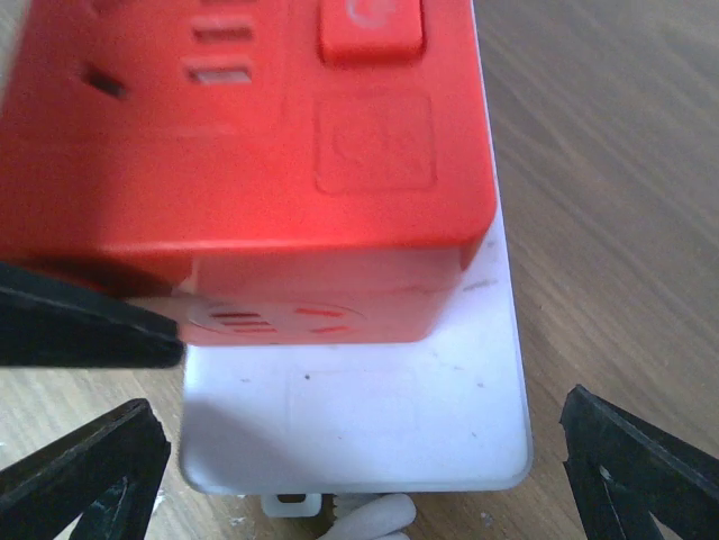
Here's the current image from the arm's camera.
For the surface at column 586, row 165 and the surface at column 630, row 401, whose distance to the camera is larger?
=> the surface at column 586, row 165
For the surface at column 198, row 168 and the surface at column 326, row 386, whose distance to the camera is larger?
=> the surface at column 326, row 386
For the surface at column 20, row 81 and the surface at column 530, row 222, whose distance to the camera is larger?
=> the surface at column 530, row 222
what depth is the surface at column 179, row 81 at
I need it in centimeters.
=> 5.3 cm
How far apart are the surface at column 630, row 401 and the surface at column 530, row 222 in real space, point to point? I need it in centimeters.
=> 6.0 cm
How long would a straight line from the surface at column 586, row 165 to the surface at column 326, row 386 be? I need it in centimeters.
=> 11.8 cm
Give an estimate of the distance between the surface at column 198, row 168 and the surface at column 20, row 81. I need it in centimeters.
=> 2.6 cm
